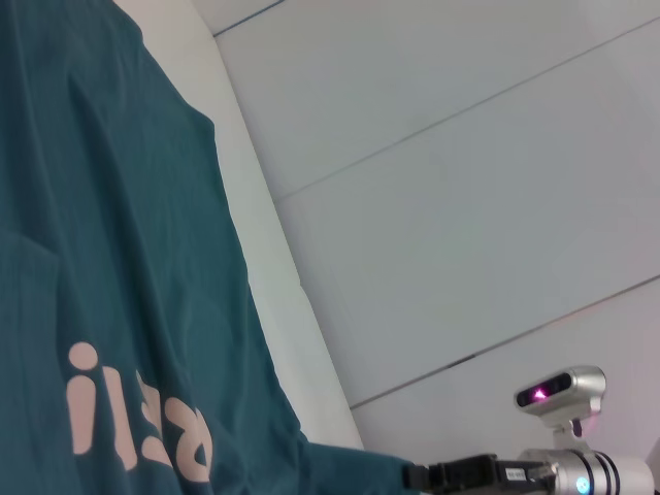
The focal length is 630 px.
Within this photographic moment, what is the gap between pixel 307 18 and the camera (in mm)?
1204

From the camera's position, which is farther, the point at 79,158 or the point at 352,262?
the point at 352,262

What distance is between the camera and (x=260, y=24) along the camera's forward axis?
1233 mm

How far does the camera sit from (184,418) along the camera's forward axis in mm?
356

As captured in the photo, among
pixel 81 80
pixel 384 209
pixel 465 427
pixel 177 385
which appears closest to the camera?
pixel 177 385

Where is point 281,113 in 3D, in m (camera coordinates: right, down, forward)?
(-0.078, -0.255, 1.161)

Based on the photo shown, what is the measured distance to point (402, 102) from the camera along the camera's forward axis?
109.2 centimetres

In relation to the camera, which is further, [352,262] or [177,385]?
[352,262]

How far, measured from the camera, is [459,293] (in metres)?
0.960

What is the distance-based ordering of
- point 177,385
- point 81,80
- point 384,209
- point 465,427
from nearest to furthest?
1. point 177,385
2. point 81,80
3. point 465,427
4. point 384,209

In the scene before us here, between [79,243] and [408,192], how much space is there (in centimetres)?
74.5

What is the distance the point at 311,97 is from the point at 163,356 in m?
0.856

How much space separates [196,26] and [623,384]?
879 millimetres

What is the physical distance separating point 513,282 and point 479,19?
47.4cm

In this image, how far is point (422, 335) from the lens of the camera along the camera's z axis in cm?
95.7

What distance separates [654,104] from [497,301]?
38.6 centimetres

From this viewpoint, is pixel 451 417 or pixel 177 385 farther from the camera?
pixel 451 417

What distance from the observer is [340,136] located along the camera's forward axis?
3.639 feet

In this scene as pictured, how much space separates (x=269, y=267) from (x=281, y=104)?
45.3 centimetres

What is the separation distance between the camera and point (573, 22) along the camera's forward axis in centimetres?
104.3

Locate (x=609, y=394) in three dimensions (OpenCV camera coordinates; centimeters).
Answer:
(38.7, 19.3, 85.7)

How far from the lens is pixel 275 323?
28.42 inches

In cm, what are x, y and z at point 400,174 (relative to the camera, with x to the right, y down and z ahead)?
(12.9, -12.9, 105.1)
